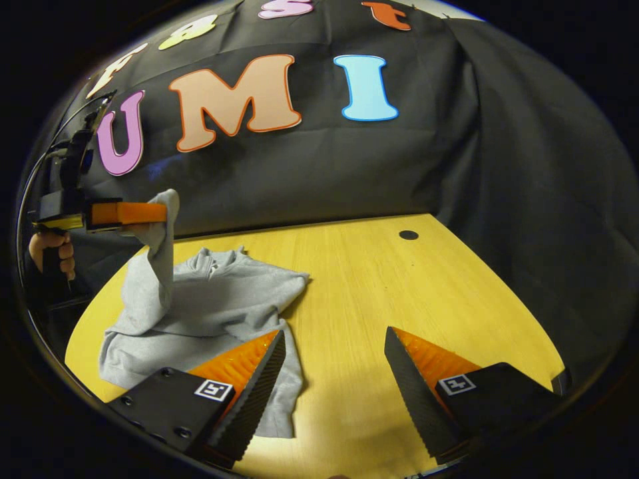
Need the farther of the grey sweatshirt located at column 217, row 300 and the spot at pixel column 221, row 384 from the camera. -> It would be the grey sweatshirt located at column 217, row 300.
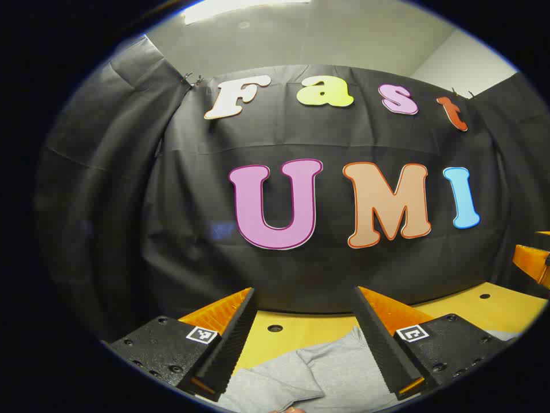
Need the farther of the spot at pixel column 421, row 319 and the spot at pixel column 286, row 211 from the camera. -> It would be the spot at pixel column 286, row 211.
